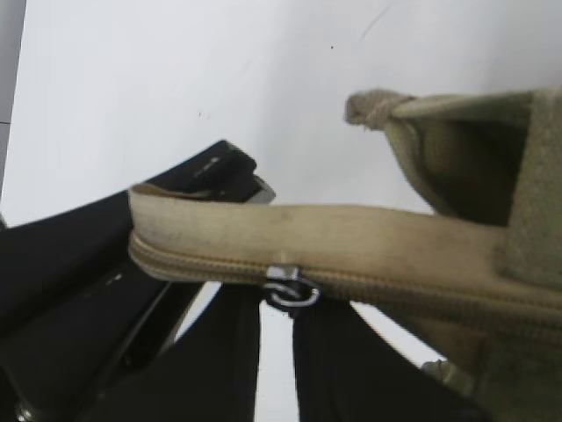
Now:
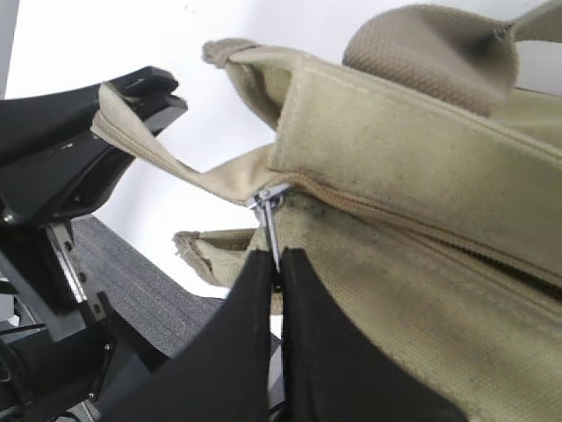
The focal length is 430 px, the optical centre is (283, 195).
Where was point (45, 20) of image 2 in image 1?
[36, 138]
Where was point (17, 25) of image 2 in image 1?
[4, 149]
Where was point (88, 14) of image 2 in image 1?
[85, 125]
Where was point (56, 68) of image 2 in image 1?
[52, 187]
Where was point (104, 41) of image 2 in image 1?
[106, 150]
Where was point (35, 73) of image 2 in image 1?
[27, 196]
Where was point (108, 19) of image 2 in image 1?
[109, 126]
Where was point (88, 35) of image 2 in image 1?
[87, 147]
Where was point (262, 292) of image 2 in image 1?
on the gripper
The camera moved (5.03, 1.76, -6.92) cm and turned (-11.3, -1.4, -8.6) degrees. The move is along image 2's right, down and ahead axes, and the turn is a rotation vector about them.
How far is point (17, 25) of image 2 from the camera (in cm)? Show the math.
In image 1: (4, 149)
Lens distortion: small
With the camera's turn undone = (4, 149) rotated by (11.3, 1.4, 8.6) degrees = (22, 19)
Shift in y = 19 - 25 = -6 px, too small to triangulate
Estimated depth ≈ 60.6 cm
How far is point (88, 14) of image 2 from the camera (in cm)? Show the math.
In image 1: (85, 125)
Lens distortion: small
With the camera's turn undone = (85, 125) rotated by (11.3, 1.4, 8.6) degrees = (106, 5)
Shift in x = 106 - 88 = 18 px
Pixels from centre = 106 - 283 = -177 px
Depth = (focal length · move right - pixels from centre · move ahead) / shift = (430 · 5.03 - (-177) · (-6.92)) / 18 = (2162.9 - 1224.84) / 18 = 938.06 / 18 = 52.1 cm
